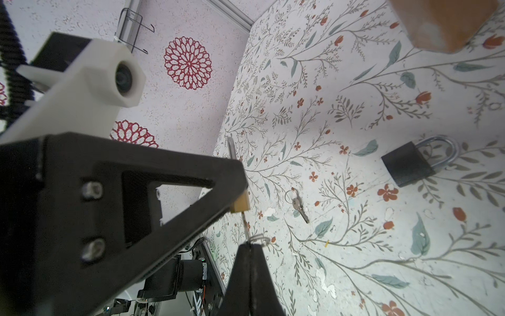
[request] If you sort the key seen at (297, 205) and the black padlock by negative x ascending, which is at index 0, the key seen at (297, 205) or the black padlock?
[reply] the black padlock
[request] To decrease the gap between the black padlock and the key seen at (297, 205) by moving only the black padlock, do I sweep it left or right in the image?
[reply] left
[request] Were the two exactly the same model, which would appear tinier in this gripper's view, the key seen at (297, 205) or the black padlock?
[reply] the key
